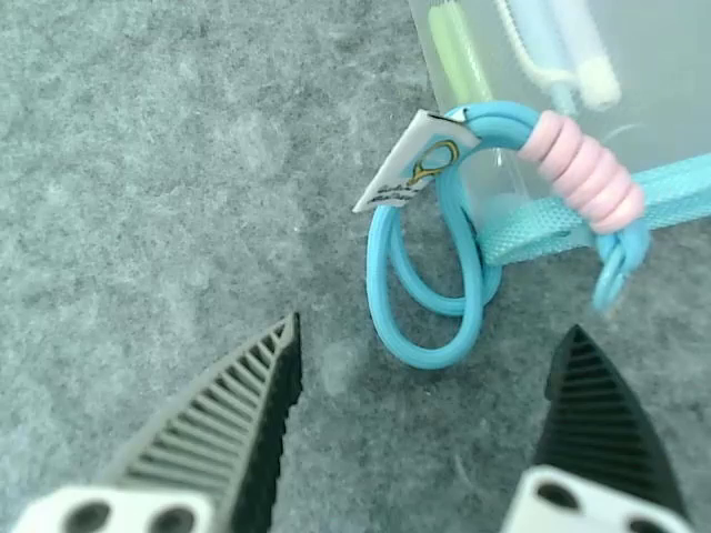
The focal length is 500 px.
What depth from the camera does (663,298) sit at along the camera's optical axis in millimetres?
156

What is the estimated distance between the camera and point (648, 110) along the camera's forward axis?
161 millimetres

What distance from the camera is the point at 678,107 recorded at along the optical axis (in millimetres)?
161

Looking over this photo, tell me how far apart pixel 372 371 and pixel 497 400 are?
39 millimetres

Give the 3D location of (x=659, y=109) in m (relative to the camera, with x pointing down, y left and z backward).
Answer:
(-0.048, -0.099, -0.161)

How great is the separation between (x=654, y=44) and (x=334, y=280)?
0.423 ft

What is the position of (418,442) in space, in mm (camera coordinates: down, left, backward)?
(55, -22, -154)

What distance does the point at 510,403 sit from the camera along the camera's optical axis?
0.15 m

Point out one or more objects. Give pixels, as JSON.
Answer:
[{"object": "white tag", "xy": [406, 167]}]

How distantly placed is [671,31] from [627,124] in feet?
0.12

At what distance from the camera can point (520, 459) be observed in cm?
15.2

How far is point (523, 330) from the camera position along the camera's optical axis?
0.16 metres

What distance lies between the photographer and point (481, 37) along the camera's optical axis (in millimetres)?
167

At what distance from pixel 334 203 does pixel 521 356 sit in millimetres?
75

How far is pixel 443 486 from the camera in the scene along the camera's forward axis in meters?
0.15
